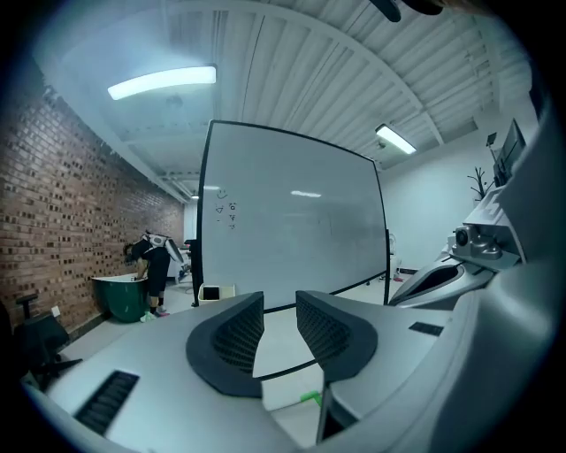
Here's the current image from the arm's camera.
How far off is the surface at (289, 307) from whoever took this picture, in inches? 21.5
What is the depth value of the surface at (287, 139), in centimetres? 64.8
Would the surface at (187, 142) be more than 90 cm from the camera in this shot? yes
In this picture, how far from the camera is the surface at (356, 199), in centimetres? 79.0
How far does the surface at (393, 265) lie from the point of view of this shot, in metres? 2.675
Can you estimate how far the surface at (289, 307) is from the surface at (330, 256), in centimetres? 32.2
